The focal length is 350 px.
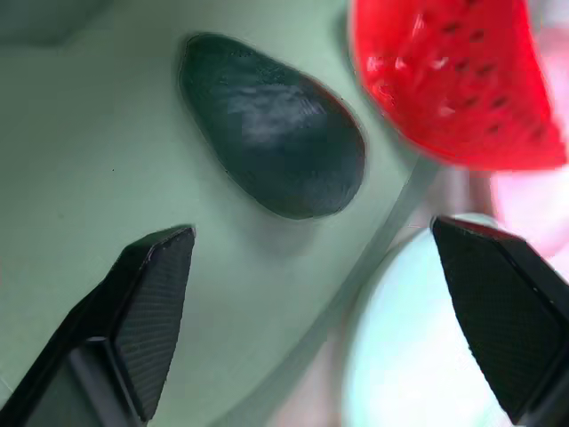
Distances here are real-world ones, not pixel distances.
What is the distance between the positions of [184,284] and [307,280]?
0.360ft

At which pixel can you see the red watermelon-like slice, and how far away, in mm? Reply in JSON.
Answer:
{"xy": [452, 80], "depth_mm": 182}

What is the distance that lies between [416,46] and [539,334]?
6.34 inches

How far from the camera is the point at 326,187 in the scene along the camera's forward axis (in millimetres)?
146

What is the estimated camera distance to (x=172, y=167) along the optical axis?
0.151m

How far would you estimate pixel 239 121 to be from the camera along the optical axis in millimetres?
133

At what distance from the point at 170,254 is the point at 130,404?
30mm

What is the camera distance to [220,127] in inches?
5.34

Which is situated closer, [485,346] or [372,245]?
[485,346]

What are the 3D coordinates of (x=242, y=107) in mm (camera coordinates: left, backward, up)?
(14, -132, 40)

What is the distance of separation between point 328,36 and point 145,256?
179 mm

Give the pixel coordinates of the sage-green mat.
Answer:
[90, 160]

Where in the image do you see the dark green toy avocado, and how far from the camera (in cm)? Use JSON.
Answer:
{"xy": [271, 134], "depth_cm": 13.4}

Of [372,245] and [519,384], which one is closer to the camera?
[519,384]

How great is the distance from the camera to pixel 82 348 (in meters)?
0.055

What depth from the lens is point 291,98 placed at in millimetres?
136

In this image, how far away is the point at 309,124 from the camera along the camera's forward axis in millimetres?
138

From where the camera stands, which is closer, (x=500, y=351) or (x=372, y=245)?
(x=500, y=351)

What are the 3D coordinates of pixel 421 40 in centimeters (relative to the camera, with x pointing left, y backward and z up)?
(-7.2, -17.6, 8.8)

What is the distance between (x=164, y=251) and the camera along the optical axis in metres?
0.076
